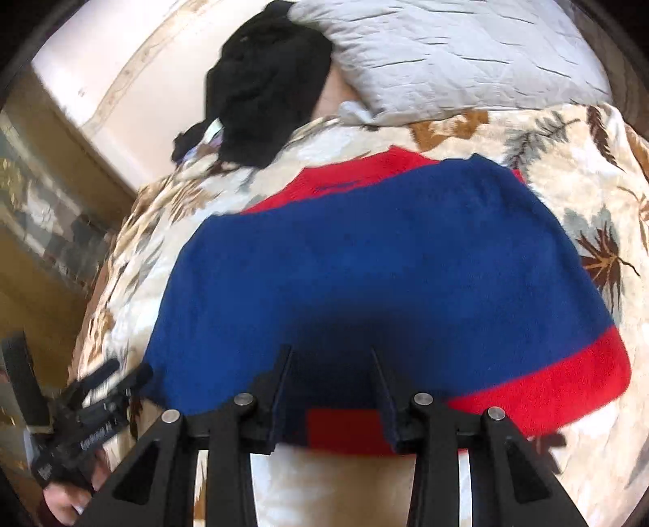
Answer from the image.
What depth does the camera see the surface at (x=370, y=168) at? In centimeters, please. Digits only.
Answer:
26.0
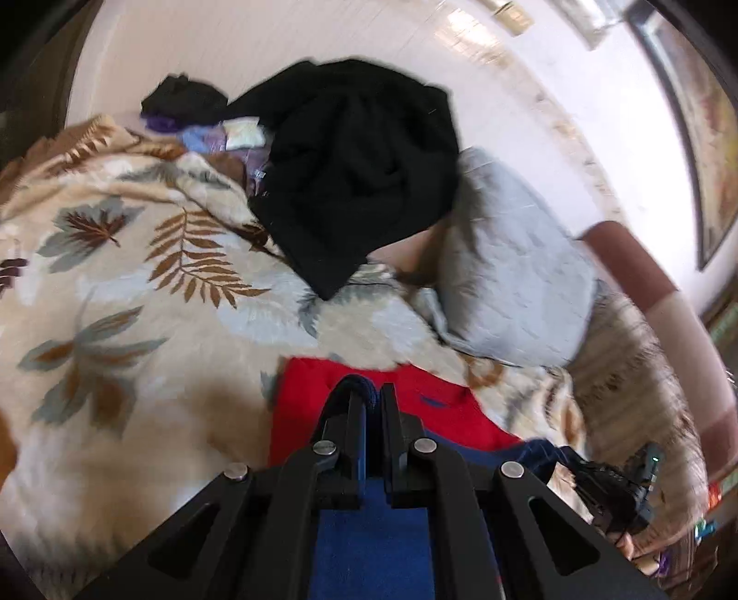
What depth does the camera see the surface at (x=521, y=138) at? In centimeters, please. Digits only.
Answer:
60.4
